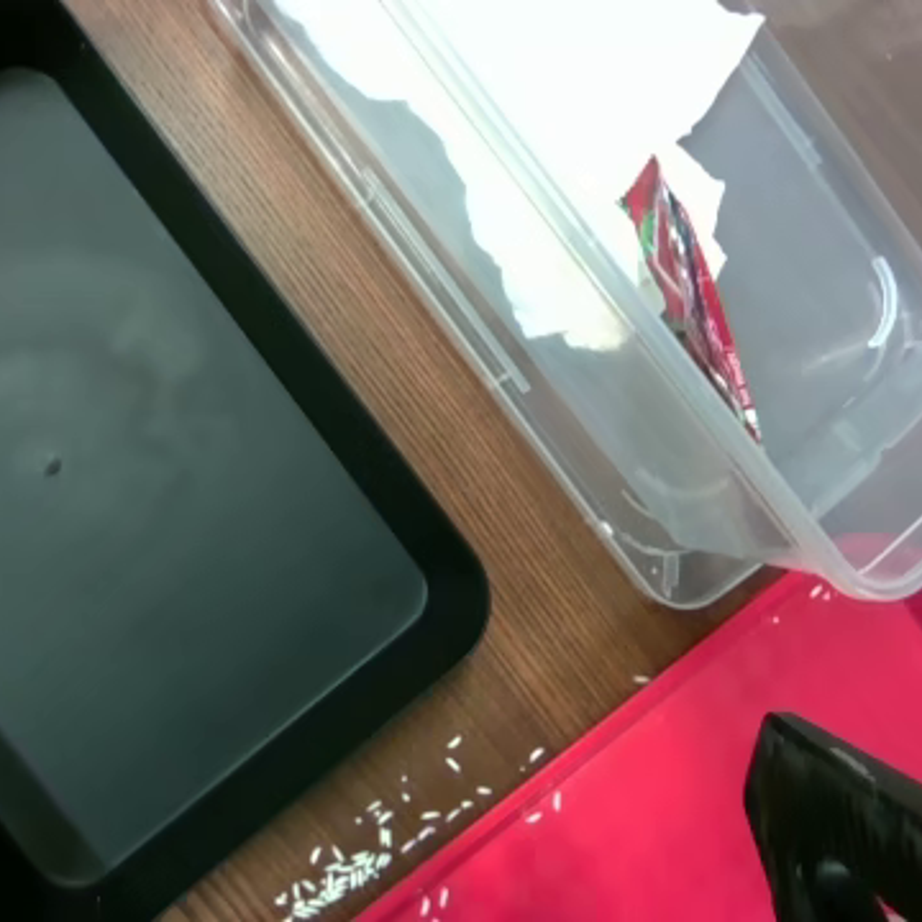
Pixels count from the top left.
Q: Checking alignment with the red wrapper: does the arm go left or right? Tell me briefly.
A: right
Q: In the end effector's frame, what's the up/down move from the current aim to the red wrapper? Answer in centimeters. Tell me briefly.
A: Just 1.2 centimeters up.
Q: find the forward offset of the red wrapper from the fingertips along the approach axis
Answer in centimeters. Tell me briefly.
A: The red wrapper: 21.4 centimeters.
